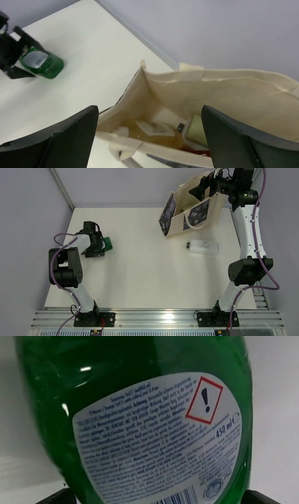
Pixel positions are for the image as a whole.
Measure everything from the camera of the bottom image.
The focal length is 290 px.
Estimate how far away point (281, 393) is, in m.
0.20
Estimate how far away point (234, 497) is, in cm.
15.3
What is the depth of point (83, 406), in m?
0.09
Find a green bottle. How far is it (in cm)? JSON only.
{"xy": [148, 370], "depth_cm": 9.3}
